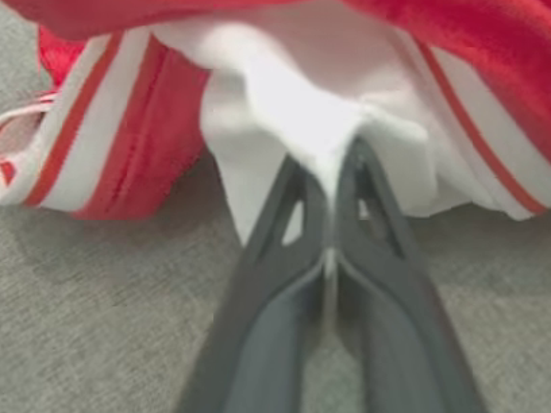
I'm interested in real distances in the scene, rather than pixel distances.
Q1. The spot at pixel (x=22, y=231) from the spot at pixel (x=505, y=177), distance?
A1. Approximately 13 centimeters

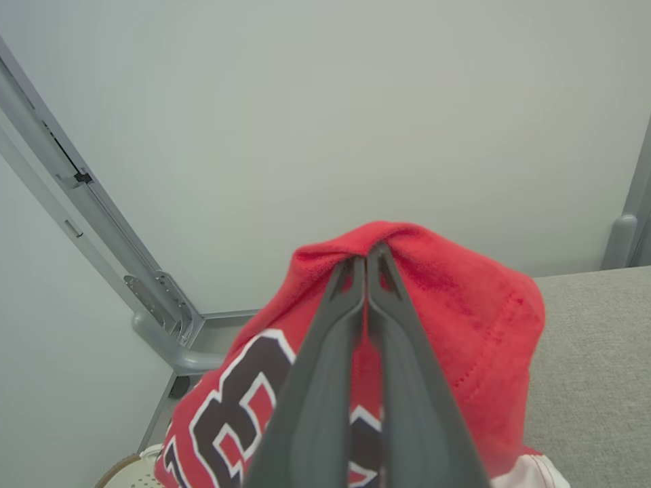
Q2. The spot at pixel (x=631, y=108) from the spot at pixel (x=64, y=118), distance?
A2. Approximately 91 centimeters

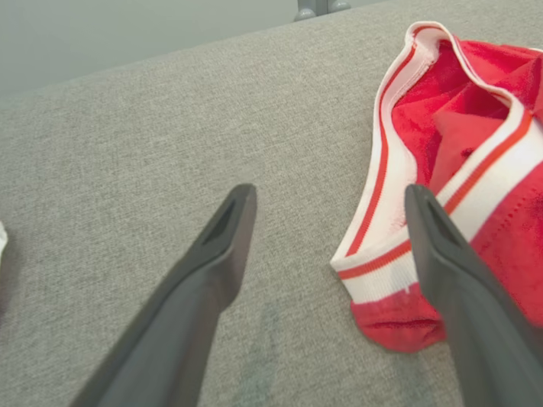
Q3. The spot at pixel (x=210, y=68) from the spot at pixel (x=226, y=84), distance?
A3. Approximately 3 centimeters

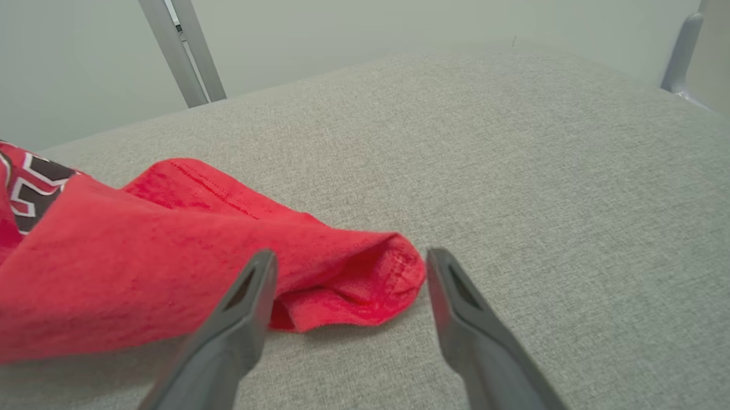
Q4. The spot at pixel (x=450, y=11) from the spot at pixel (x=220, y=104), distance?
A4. Approximately 51 centimeters

